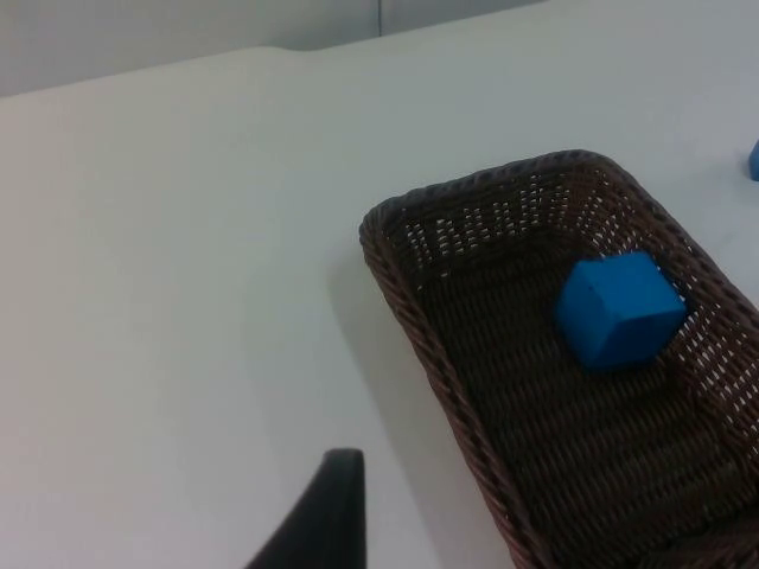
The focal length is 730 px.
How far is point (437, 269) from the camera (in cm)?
52.2
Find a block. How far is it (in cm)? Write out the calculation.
Position in the image: (619, 308)
Opposite edges: (577, 262), (654, 356)
Size in the image = sqrt((654 - 577)^2 + (356 - 262)^2) = 122 px
Real size: about 7.8 cm
Depth = focal length * real size / size in the image = 730 * 7.8 / 122 = 46.7 cm
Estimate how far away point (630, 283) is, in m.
0.45
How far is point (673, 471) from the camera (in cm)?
42.4
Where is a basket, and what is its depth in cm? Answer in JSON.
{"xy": [409, 321], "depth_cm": 42.4}
